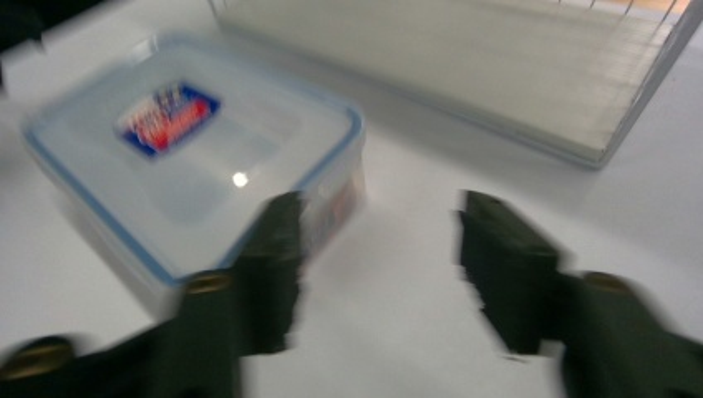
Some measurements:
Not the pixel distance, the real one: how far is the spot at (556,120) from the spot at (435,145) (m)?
Approximately 0.080 m.
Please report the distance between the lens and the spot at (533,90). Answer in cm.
Approximately 25.8 cm.
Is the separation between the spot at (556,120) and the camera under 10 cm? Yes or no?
No.
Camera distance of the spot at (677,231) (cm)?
I'd estimate 19.6 cm.
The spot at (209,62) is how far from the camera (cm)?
Maybe 22.4 cm.
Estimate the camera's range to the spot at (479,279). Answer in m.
Looks like 0.084 m.
